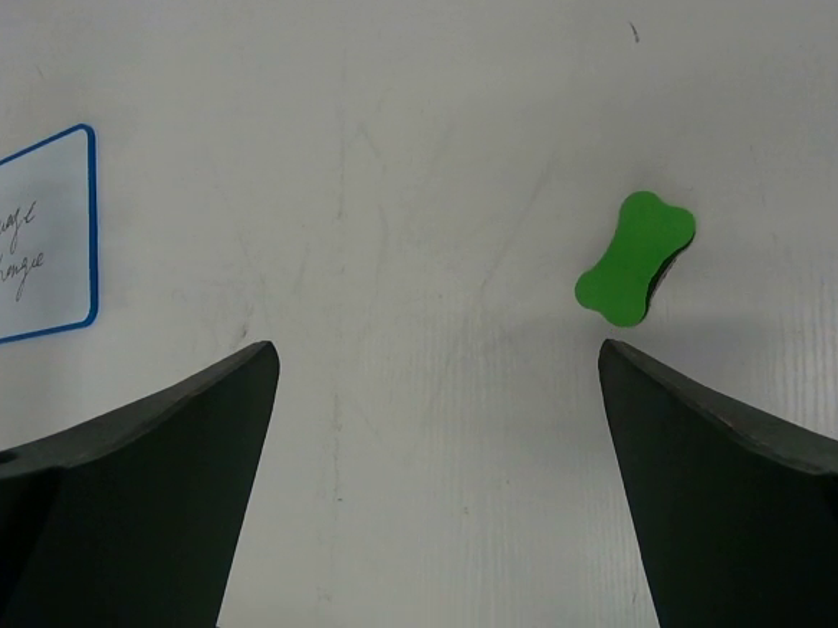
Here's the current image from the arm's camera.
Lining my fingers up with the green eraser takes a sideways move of 0.12 metres right.
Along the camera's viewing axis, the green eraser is 0.30 metres out.
